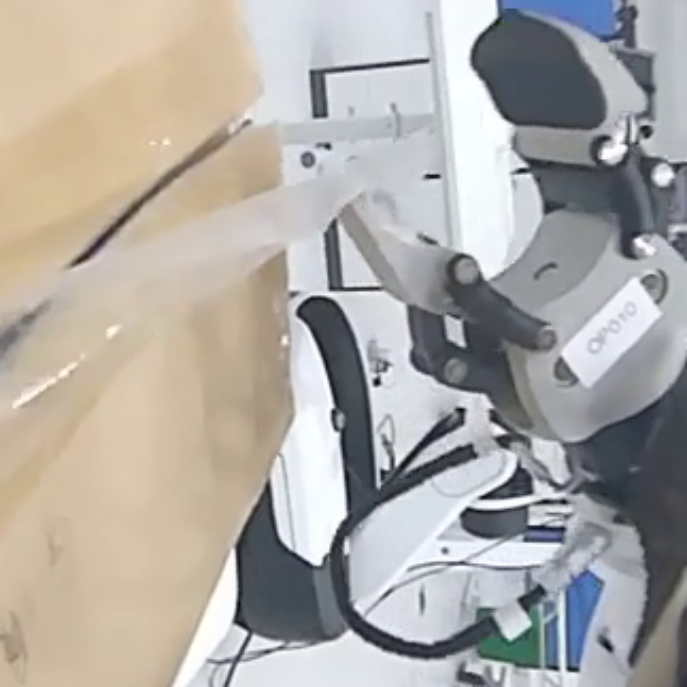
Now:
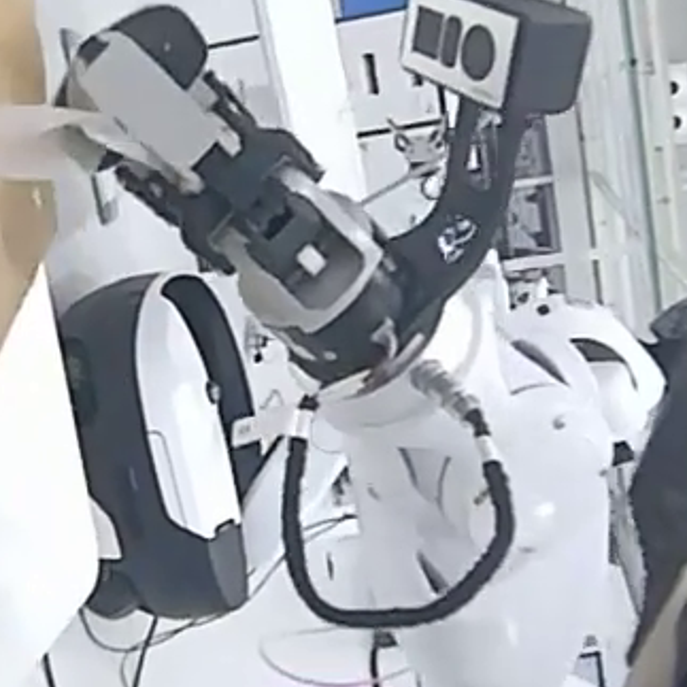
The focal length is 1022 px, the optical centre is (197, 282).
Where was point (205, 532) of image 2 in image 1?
[313, 559]
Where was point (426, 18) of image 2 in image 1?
moved
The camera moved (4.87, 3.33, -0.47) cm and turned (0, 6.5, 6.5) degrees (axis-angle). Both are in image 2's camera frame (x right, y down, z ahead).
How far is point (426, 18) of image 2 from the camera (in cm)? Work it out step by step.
Match in image 1: it moved, so can't triangulate
Estimated depth ~ 36.0 cm
